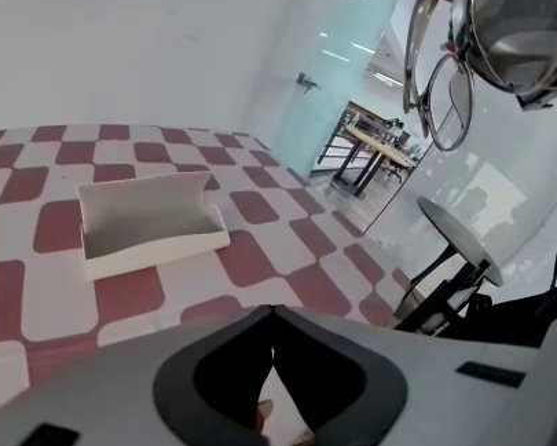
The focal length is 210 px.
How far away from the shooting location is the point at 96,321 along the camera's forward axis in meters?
0.136

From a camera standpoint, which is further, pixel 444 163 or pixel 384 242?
pixel 384 242

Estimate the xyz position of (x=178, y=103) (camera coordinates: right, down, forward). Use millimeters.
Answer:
(-518, -609, 901)

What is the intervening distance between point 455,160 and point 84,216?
2.105 m

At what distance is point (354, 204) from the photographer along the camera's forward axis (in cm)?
265.0

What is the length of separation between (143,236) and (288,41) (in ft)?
4.501

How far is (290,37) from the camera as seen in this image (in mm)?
979

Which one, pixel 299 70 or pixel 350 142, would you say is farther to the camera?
pixel 350 142

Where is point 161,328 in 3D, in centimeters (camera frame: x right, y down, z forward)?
(-10.3, 9.6, 16.3)

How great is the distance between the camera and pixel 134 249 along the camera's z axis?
0.595 feet

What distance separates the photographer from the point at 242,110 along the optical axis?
3.926ft

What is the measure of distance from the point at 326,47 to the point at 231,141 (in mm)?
1261

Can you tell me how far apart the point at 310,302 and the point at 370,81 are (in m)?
4.330

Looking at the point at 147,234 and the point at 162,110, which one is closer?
the point at 147,234

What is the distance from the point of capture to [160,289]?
0.612ft

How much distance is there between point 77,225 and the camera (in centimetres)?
18.3

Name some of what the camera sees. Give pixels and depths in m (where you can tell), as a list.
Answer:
- case (151, 218): 0.229 m
- glasses (450, 99)

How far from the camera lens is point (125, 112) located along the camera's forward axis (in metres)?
0.744
